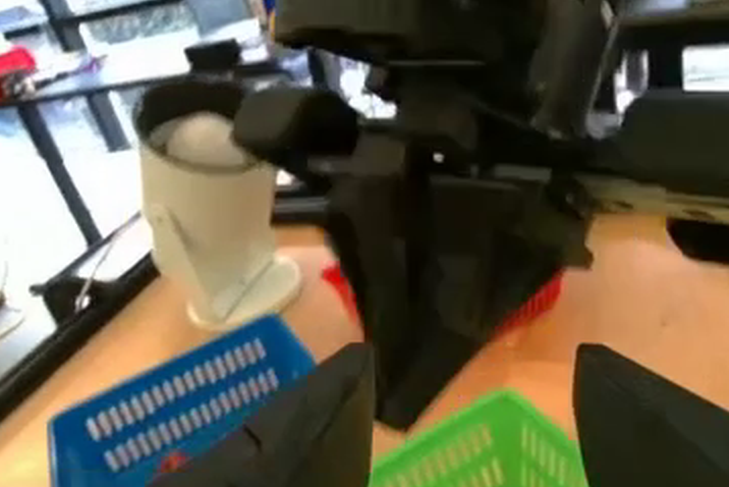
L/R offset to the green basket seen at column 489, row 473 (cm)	2.9 to the right
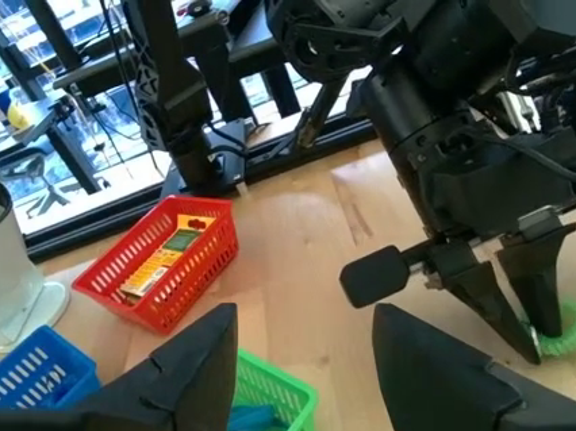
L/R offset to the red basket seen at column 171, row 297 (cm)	9.9 to the left
